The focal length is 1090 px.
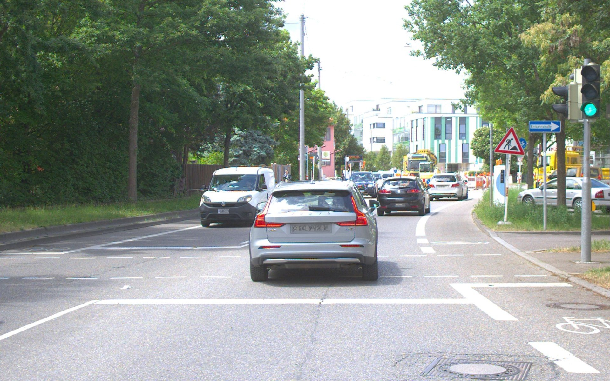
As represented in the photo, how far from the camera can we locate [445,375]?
8.46 metres

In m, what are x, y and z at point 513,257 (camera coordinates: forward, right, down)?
(19.84, 3.83, 1.29)

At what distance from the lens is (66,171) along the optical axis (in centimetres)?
4095

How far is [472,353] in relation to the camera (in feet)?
30.4

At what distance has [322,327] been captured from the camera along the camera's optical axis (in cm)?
1108

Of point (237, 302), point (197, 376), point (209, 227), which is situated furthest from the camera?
point (209, 227)

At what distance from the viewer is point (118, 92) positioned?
4467 centimetres

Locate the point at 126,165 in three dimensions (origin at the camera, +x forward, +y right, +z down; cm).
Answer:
(4594, -745, -88)

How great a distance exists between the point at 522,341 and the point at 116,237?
1874cm

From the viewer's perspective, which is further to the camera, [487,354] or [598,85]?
[598,85]

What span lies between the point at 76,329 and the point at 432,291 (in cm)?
520

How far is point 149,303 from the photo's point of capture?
13265 mm

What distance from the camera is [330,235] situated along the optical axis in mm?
14822

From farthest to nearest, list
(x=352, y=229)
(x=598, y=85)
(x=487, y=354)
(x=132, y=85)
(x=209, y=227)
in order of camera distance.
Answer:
(x=132, y=85) → (x=209, y=227) → (x=598, y=85) → (x=352, y=229) → (x=487, y=354)

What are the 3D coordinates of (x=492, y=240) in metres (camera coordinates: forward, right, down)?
(24.85, 4.34, 1.22)

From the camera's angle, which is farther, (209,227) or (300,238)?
(209,227)

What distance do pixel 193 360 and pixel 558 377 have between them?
3.01 m

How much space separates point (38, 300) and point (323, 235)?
3.86 metres

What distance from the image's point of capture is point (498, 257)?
20008 mm

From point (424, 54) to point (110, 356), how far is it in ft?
76.8

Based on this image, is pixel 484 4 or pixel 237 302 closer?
pixel 237 302

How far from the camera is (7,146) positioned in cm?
3668

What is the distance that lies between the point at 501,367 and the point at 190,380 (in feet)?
8.37
